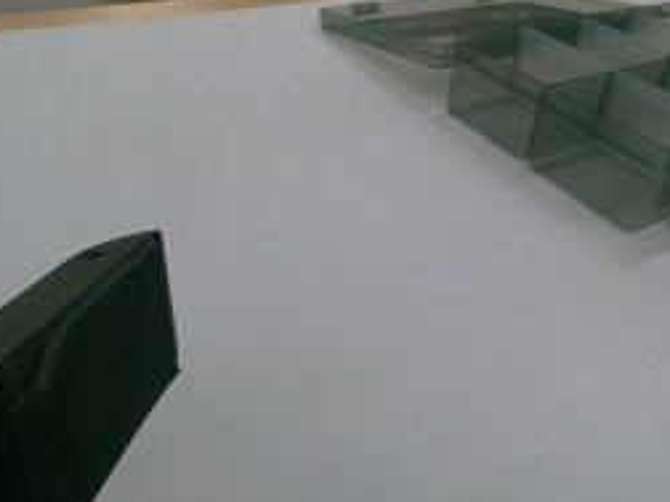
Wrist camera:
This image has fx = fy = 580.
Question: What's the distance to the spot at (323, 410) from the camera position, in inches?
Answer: 6 in.

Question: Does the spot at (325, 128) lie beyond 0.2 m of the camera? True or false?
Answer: True.

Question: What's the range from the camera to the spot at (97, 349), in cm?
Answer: 8 cm.

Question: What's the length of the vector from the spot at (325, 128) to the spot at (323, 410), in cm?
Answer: 16 cm.

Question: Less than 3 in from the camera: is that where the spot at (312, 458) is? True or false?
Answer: False.

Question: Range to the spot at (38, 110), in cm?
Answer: 29 cm.

